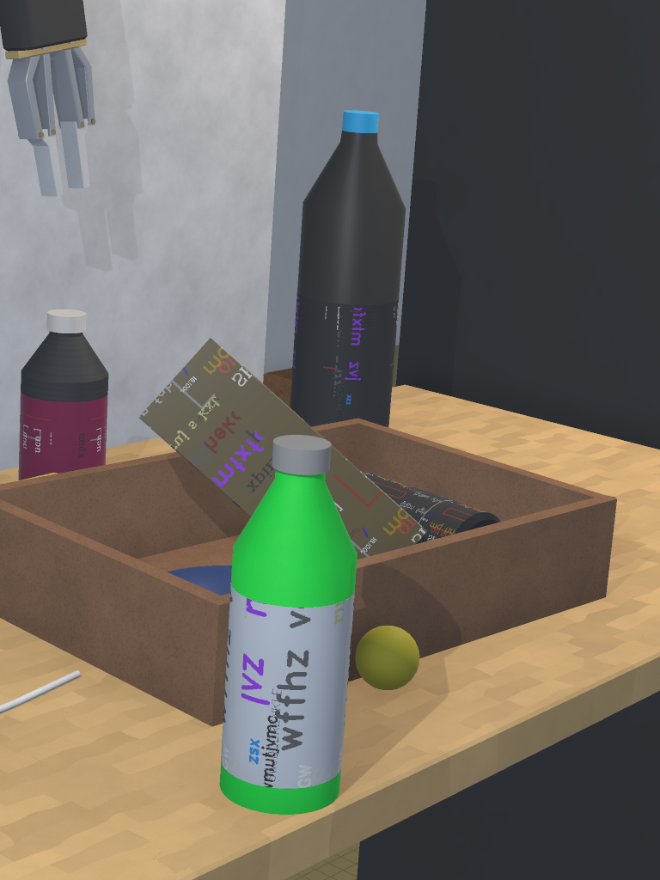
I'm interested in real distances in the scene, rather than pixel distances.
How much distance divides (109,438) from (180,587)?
0.88 m

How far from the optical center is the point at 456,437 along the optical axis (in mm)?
1717

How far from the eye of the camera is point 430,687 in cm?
112.2

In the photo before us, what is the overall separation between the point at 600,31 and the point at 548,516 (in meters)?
0.65

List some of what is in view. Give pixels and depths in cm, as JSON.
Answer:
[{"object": "ball", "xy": [387, 657], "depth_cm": 109.1}]

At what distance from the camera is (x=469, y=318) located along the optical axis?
1849mm

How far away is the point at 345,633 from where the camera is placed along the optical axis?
0.93 m

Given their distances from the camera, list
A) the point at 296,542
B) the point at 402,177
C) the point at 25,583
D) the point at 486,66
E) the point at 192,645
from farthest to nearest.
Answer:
the point at 402,177, the point at 486,66, the point at 25,583, the point at 192,645, the point at 296,542

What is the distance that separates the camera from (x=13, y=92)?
4.819 feet

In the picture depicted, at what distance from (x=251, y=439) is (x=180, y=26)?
2.690 feet

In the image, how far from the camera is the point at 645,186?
169.1cm

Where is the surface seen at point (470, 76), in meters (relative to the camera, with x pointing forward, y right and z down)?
(1.801, 0.141, -0.365)

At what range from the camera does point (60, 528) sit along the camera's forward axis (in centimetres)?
113.6

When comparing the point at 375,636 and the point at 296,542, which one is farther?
the point at 375,636

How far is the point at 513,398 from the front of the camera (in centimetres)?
182.9

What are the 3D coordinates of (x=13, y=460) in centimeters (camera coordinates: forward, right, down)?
(181.4, -32.0, 2.0)

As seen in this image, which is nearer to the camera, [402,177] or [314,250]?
[314,250]

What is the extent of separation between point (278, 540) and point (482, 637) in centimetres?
33.5
